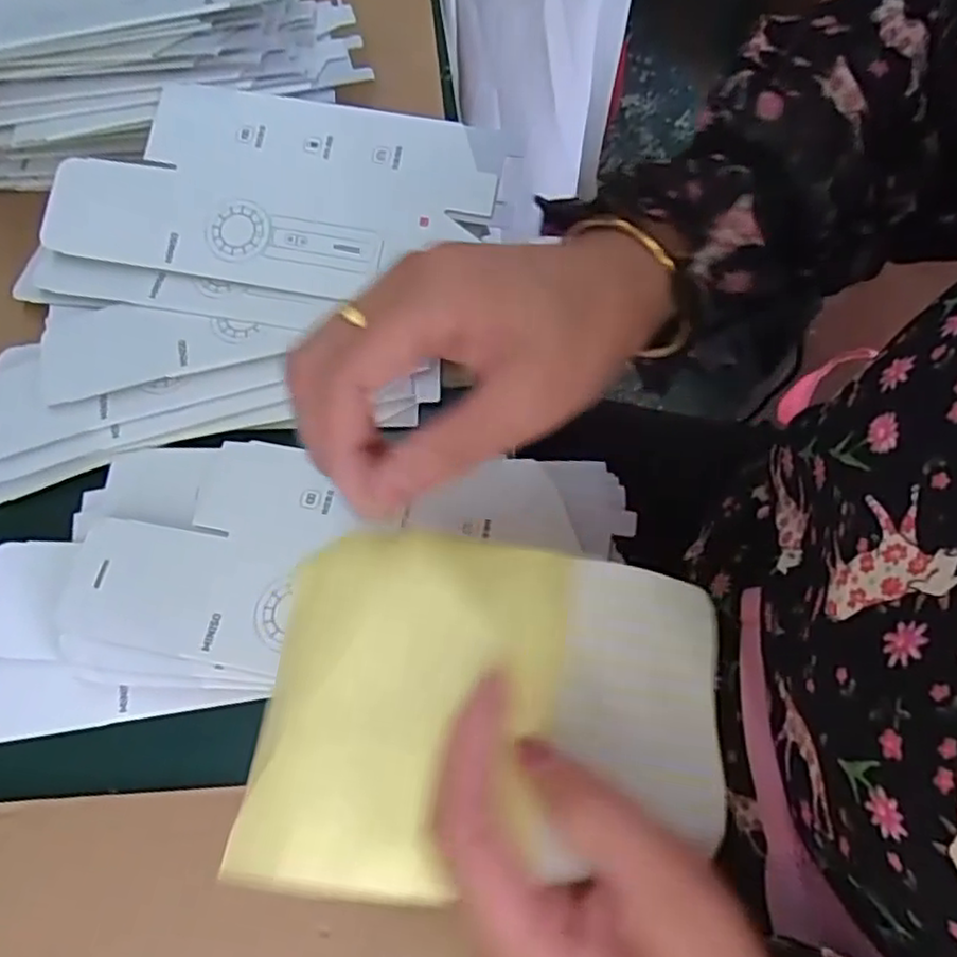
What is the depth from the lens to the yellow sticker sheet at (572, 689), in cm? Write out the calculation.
Edge pixels: (248, 774), (725, 777)
Physical size across the line of sight ≈ 16.0 cm
Apparent size = sqrt((725 - 248)^2 + (777 - 774)^2) = 477 px
Focal length ≈ 740 px
Depth = focal length * physical size / apparent size = 740 * 16.0 / 477 = 24.8 cm
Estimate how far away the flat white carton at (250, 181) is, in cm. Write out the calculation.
Edge pixels: (65, 163), (489, 226)
Physical size across the line of sight ≈ 25.8 cm
Apparent size = sqrt((489 - 65)^2 + (226 - 163)^2) = 429 px
Depth = focal length * physical size / apparent size = 740 * 25.8 / 429 = 44.5 cm
